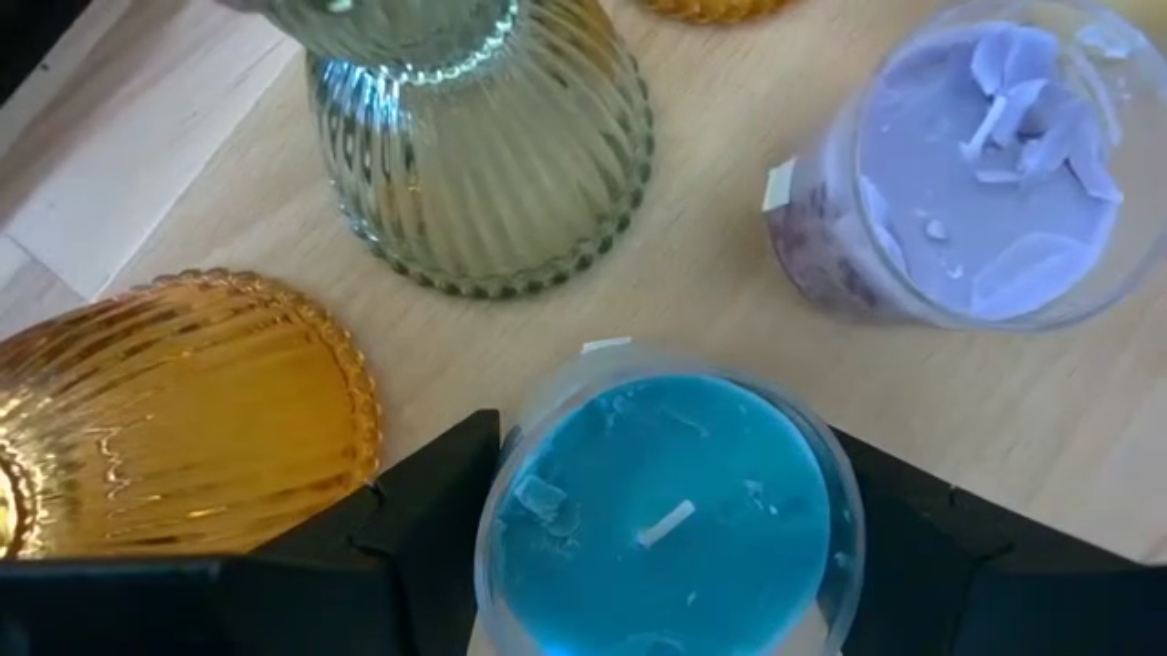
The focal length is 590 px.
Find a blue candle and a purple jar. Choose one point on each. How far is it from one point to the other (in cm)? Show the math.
Blue candle: pixel (660, 511), depth ≈ 8.4 cm
Purple jar: pixel (978, 164), depth ≈ 10.1 cm
Gap across the image ≈ 7.9 cm
Depth gap = 10.1 − 8.4 = 1.7 cm
Straight-line distance = √(gap across the image² + depth gap²) = √(7.9² + 1.7²) = 8.1 cm
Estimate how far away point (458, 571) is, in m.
0.079
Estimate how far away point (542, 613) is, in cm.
8.1
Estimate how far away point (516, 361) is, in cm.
14.2
